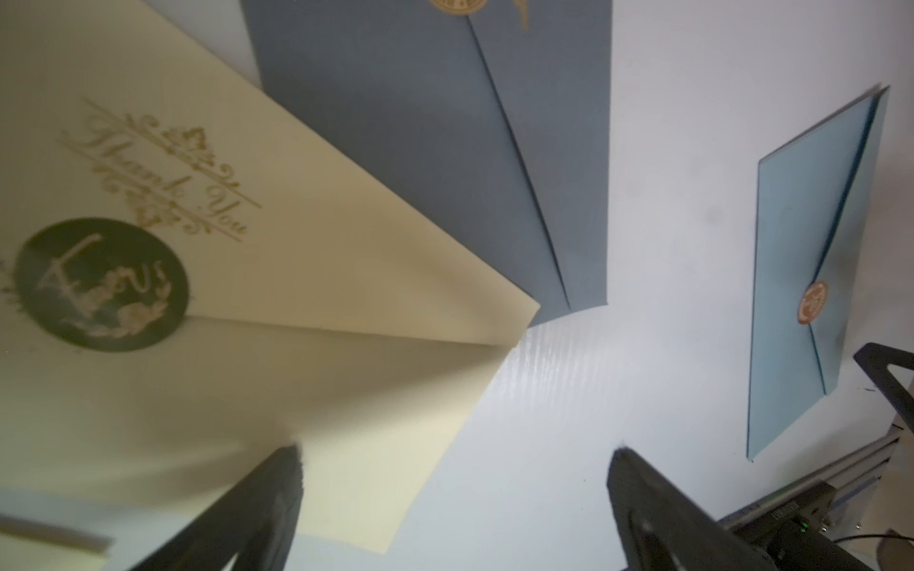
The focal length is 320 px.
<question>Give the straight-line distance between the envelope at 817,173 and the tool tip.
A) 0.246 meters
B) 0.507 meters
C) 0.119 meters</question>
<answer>A</answer>
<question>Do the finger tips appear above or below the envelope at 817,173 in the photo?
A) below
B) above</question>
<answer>A</answer>
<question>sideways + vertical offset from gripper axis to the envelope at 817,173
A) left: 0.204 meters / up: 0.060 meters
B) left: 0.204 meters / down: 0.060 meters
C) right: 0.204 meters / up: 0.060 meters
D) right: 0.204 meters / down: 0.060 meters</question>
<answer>C</answer>
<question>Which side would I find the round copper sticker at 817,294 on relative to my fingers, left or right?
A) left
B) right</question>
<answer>B</answer>
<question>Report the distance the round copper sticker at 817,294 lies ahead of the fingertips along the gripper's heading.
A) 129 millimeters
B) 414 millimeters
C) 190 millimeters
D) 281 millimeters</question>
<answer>A</answer>
